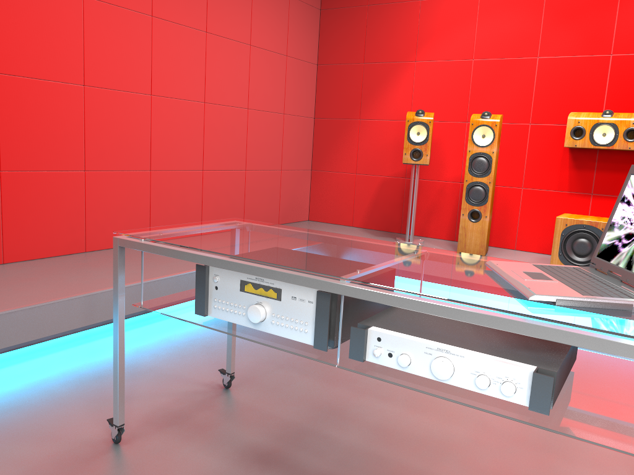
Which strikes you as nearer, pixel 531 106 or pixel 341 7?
pixel 531 106

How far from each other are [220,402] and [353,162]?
134 inches

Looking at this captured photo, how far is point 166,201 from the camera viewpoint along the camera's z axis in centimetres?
388

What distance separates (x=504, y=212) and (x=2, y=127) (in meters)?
3.55

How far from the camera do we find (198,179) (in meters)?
4.12

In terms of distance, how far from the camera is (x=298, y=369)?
243 centimetres

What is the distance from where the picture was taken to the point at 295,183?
5.19 metres

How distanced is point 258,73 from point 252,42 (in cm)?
25

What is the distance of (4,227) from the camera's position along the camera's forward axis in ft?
9.67

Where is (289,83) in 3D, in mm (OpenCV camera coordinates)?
(-246, -1380, 4906)

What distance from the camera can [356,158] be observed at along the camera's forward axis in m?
5.11

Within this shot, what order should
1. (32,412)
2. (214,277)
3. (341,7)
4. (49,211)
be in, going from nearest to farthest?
(214,277) → (32,412) → (49,211) → (341,7)

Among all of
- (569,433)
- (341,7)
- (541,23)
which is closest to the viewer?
(569,433)

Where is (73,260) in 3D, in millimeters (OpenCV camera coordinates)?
(-1398, 133, 3150)

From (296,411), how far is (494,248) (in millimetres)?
2880

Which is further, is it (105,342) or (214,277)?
(105,342)

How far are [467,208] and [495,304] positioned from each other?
308 centimetres

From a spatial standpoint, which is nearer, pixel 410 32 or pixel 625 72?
pixel 625 72

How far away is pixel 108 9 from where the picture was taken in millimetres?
3293

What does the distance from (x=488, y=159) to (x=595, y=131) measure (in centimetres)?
74

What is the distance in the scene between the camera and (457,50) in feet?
14.8

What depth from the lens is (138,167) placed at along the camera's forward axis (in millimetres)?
3641

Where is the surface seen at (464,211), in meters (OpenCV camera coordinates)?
(1.08, -0.19, 4.05)
